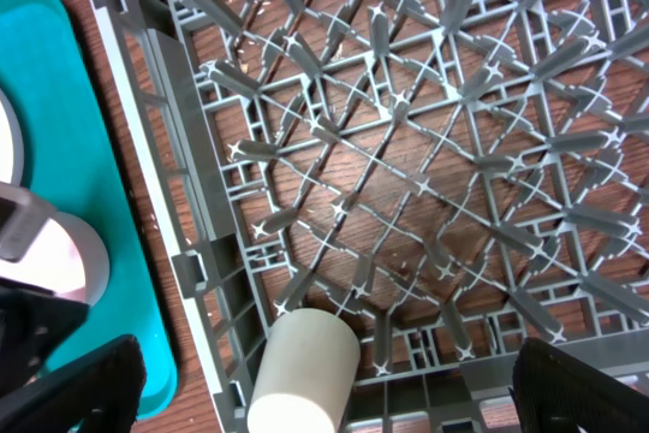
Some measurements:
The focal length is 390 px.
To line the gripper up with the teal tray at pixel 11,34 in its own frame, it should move 296 mm left and 75 mm up.
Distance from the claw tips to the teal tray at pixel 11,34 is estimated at 443 mm.
